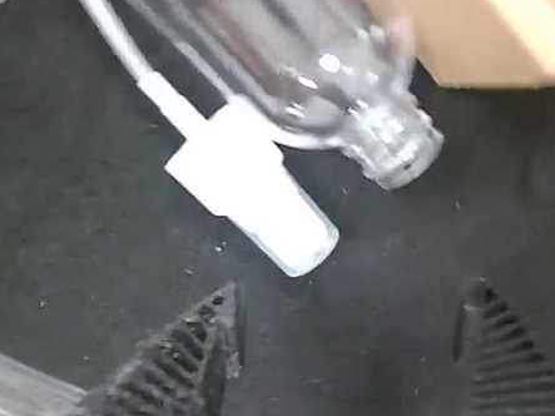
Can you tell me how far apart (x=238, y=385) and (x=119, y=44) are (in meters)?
0.093

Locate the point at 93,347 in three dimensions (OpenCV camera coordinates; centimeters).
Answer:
(-4.8, 3.7, 14.9)

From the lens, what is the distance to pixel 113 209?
0.470 ft

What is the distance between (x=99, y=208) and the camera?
14.3 cm

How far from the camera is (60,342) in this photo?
0.485 ft

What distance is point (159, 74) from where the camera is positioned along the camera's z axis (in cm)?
13.9

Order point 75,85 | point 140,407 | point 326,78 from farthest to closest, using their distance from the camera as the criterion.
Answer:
point 75,85 > point 326,78 > point 140,407

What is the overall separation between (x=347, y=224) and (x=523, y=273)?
0.052 meters

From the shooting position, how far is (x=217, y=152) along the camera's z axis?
128 mm

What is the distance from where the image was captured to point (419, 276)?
153 millimetres

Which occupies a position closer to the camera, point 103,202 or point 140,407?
point 140,407

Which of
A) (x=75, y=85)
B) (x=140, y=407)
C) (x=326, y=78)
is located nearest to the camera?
(x=140, y=407)

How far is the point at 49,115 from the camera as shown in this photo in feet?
0.454

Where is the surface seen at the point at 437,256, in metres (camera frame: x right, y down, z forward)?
(0.044, 0.013, 0.153)

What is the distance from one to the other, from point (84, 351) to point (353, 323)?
0.236 feet

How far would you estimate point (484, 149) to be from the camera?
148 mm

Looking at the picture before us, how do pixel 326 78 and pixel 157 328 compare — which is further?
pixel 157 328

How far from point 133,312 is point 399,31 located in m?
0.094

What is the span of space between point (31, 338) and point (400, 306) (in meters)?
0.097

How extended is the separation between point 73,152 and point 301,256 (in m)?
0.061

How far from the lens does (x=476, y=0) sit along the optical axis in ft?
0.321

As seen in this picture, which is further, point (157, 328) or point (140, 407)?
point (157, 328)

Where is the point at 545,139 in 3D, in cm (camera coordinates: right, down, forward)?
(7.0, -1.8, 14.8)
